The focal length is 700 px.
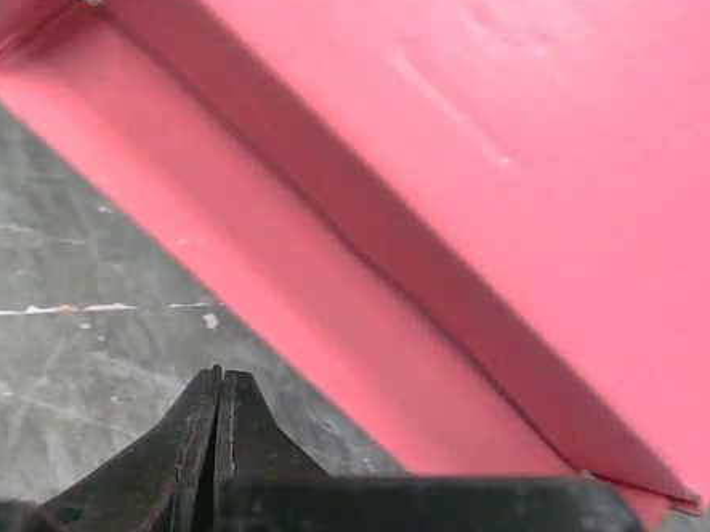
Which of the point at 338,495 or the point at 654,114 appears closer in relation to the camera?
the point at 338,495

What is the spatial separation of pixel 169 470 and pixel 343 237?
4.9 centimetres

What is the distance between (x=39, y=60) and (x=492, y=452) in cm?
9.9

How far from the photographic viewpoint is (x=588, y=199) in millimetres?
105

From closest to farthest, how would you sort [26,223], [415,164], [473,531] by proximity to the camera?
[473,531] → [415,164] → [26,223]

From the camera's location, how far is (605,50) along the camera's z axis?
107mm

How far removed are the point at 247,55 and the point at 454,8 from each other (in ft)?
0.098

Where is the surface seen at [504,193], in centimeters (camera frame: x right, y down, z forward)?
(2.0, -1.0, 10.1)

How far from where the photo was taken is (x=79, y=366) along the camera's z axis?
30.5 centimetres

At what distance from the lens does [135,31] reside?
106 millimetres

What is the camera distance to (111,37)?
0.106 m

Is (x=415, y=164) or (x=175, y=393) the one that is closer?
(x=415, y=164)

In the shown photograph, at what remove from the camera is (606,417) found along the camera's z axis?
10.7 centimetres

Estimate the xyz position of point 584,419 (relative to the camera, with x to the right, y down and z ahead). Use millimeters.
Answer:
(35, 24, 112)

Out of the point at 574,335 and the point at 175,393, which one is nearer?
the point at 574,335

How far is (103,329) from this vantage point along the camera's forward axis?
1.030ft

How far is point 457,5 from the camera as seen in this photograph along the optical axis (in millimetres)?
101

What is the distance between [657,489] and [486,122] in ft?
0.206

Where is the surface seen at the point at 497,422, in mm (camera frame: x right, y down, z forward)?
(24, 27, 124)

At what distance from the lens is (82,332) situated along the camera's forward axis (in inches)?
12.17

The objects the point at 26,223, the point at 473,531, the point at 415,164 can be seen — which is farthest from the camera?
the point at 26,223

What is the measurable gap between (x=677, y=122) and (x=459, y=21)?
0.036 meters

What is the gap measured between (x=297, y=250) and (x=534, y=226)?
36 mm
